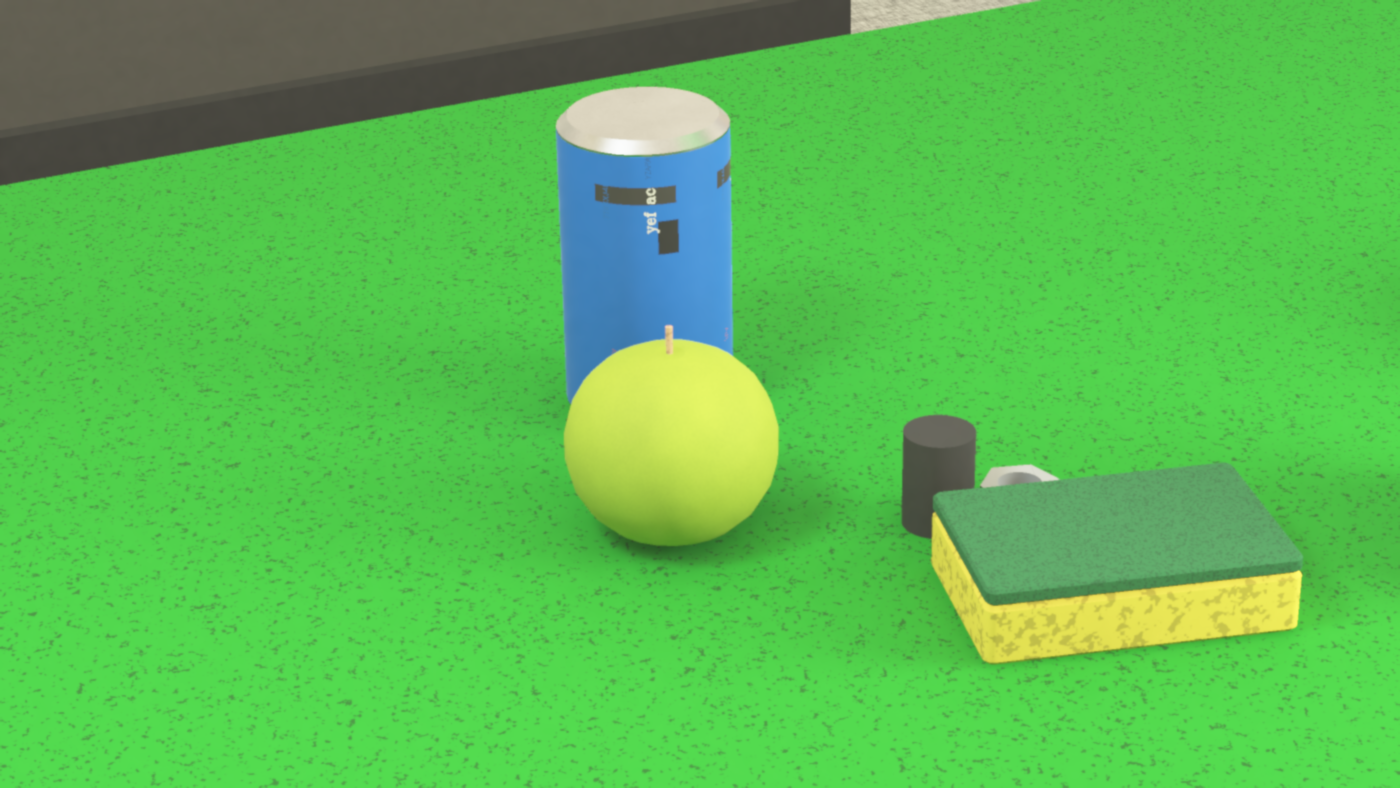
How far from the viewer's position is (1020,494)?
38.11 inches

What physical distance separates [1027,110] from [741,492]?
482 millimetres

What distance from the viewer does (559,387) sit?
1.117 meters

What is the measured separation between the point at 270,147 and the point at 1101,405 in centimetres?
47.4

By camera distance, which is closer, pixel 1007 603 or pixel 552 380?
pixel 1007 603

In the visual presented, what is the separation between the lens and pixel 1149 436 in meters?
1.070

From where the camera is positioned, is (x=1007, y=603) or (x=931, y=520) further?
(x=931, y=520)

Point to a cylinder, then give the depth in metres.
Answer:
(934, 466), 0.987 metres

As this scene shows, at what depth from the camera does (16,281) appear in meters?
1.221

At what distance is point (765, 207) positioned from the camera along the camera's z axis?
128.4 cm

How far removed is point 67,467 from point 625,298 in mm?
224

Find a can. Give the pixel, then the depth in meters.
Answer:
(643, 223), 1.034 meters

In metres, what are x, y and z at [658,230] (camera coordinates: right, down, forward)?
(-0.016, -0.061, 1.036)

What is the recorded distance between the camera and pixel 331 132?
1381mm

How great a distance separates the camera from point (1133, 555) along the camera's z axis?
0.928 metres

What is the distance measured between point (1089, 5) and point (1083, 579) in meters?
0.690

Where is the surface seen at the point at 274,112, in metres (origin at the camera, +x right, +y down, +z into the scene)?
(-0.290, -0.192, 1.887)

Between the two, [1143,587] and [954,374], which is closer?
[1143,587]

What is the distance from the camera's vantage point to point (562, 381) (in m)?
1.122
